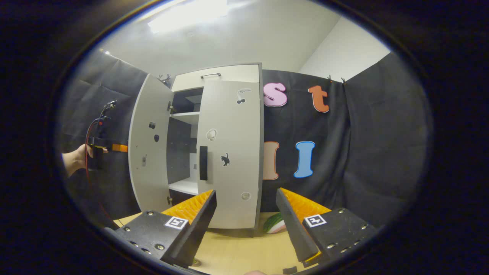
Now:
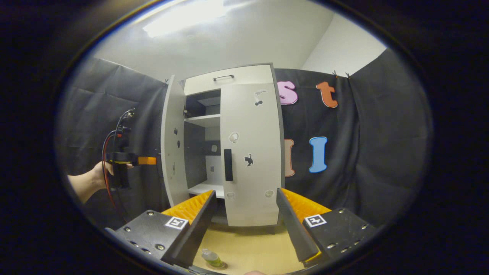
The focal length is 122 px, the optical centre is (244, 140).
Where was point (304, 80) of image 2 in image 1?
[296, 83]
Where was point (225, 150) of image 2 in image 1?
[201, 147]
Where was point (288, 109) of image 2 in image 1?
[276, 112]
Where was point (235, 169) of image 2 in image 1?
[211, 168]
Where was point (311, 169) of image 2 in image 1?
[295, 174]
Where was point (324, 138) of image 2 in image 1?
[312, 143]
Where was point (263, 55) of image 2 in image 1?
[259, 57]
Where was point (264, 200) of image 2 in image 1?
[240, 202]
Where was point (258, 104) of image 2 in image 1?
[240, 102]
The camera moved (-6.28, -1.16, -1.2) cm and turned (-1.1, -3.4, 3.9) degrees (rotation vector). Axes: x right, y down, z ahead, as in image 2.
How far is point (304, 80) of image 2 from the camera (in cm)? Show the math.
In image 1: (296, 83)
Lens distortion: too large to triangulate
Estimated depth ≈ 84.1 cm
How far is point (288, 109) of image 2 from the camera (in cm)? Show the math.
In image 1: (276, 112)
Lens distortion: too large to triangulate
Estimated depth ≈ 85.6 cm
